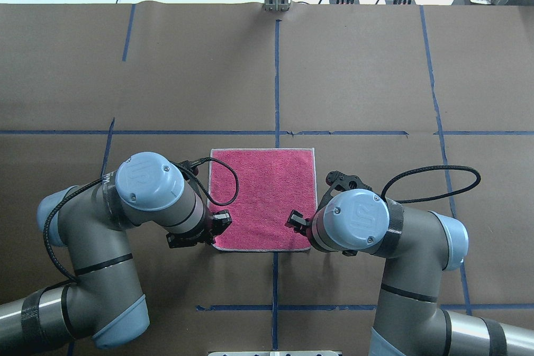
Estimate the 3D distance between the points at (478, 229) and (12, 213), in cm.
103.3
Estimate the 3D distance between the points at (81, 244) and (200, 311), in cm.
34.2
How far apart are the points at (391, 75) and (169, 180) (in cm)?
69.9
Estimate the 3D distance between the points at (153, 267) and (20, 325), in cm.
33.0
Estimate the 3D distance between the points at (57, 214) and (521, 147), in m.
0.961
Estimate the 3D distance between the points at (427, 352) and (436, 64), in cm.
75.5
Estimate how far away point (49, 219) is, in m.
0.482
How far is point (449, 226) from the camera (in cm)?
49.5
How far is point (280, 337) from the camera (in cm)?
73.4
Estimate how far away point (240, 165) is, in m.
0.862
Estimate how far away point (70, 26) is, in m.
1.004
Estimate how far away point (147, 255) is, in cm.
79.0
